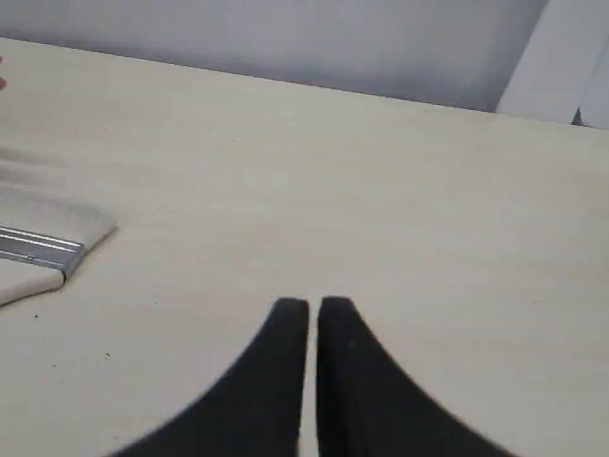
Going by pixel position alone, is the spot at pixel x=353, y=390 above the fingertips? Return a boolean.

False.

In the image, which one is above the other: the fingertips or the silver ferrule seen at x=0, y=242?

The silver ferrule seen at x=0, y=242.

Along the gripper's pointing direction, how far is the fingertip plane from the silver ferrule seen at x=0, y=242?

22.7 cm.

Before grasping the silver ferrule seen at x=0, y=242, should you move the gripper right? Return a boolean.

False

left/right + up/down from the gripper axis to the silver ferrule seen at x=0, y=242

Left by 19.7 cm; down by 8.1 cm.

